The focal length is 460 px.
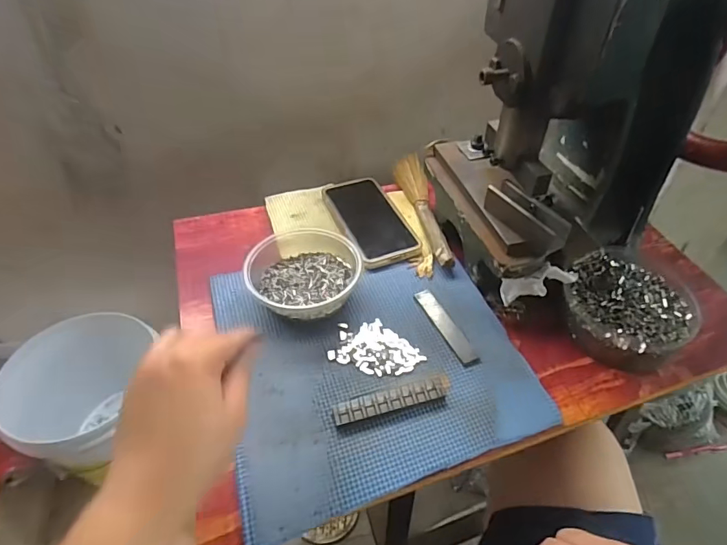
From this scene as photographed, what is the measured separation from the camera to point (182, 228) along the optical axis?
596 mm

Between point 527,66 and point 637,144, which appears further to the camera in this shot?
point 637,144

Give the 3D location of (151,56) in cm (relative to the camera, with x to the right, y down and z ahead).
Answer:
(-28.0, -28.9, 65.5)

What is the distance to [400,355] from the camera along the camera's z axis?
448 millimetres

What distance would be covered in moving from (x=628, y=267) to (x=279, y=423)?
1.318 ft

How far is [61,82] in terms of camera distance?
0.674m

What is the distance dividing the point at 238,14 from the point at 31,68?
28.2 centimetres

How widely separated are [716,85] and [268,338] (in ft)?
2.398

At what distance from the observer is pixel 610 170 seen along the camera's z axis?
481mm

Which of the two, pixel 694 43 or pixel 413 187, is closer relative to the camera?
pixel 694 43

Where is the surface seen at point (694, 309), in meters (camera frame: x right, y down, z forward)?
(0.349, 0.039, 0.455)

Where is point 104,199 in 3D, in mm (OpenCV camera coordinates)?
(-420, -119, 810)

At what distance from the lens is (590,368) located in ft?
1.479

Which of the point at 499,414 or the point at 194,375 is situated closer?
the point at 194,375

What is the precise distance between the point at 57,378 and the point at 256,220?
0.609 meters

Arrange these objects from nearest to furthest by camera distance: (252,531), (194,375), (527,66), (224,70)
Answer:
(194,375) → (252,531) → (527,66) → (224,70)

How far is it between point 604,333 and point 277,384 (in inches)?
12.59

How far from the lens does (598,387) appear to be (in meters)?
0.435

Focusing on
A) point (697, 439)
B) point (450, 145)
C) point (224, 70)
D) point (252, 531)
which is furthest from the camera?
point (697, 439)

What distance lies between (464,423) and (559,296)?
0.180 meters

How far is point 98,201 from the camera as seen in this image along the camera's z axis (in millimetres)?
817

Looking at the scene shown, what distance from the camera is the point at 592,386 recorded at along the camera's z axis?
0.437 m

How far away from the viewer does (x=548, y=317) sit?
481 millimetres
